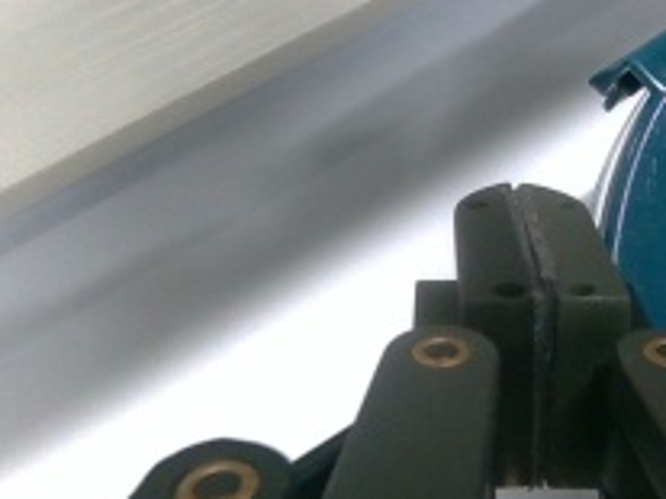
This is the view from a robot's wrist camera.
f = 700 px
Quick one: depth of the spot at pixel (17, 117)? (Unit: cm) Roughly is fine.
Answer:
I'd say 16 cm.
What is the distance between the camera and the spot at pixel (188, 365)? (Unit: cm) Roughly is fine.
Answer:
Depth: 16 cm.
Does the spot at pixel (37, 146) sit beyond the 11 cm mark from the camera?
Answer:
Yes
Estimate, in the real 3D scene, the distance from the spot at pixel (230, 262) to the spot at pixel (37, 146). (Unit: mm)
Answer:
Approximately 44 mm.
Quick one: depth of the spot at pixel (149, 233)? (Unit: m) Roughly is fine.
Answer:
0.16 m, roughly.
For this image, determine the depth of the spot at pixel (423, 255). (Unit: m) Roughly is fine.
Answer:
The camera is 0.16 m from the spot at pixel (423, 255).
